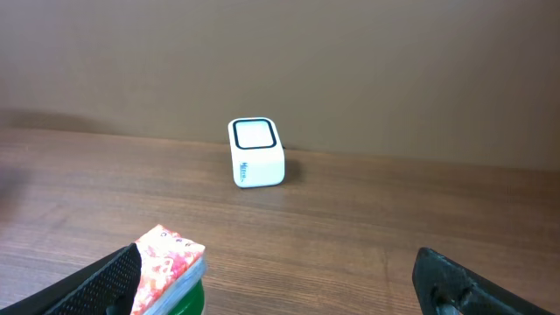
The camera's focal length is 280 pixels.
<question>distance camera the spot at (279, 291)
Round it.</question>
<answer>0.30 m</answer>
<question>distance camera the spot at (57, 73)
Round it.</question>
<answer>0.67 m</answer>
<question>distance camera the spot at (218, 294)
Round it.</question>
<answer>0.30 m</answer>
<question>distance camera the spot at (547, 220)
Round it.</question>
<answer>0.42 m</answer>
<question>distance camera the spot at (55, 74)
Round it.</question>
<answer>0.67 m</answer>
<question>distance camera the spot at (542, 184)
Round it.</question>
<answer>0.51 m</answer>
